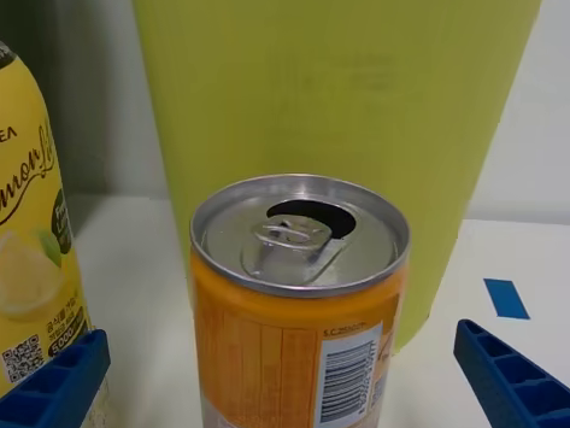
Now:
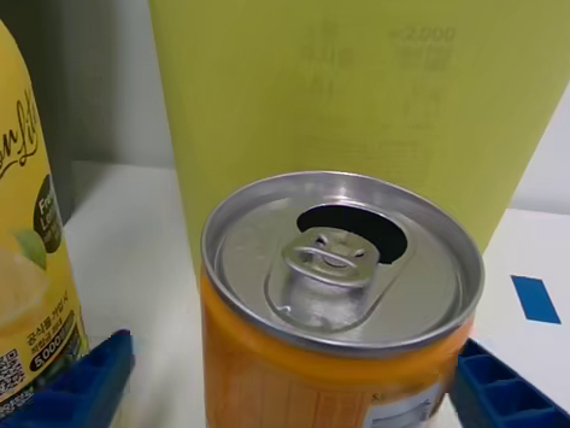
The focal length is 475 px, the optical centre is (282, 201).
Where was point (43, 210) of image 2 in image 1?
[59, 216]
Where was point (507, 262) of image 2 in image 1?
[480, 267]
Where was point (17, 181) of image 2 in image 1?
[39, 190]
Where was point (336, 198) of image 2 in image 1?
[298, 194]
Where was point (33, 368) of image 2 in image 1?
[50, 353]
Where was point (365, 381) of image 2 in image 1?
[317, 319]
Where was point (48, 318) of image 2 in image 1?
[63, 311]
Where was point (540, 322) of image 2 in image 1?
[510, 318]
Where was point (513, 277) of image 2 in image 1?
[486, 280]
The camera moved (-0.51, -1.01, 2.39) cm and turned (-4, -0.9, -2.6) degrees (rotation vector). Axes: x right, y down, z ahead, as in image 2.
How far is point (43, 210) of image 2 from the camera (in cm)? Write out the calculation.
Match in image 1: (59, 216)
Lens distortion: small
With the camera's turn undone = (59, 216) rotated by (4, 0.9, 2.6) degrees = (68, 173)
Disparity in y = 173 - 210 = -37 px
Pixels from centre = 173 - 201 = -28 px
Depth = (focal length × move down - pixels from centre × move ahead) / disparity = (475 × (-1.01) - (-28) × 2.39) / (-37) = (-479.75 - (-66.92)) / (-37) = -412.83 / (-37) = 11.2 cm
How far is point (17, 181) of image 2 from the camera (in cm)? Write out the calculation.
Match in image 1: (39, 190)
Lens distortion: small
With the camera's turn undone = (39, 190) rotated by (4, 0.9, 2.6) degrees = (49, 146)
Disparity in y = 146 - 181 = -35 px
Pixels from centre = 146 - 201 = -55 px
Depth = (focal length × move down - pixels from centre × move ahead) / disparity = (475 × (-1.01) - (-55) × 2.39) / (-35) = (-479.75 - (-131.45)) / (-35) = -348.3 / (-35) = 10.0 cm
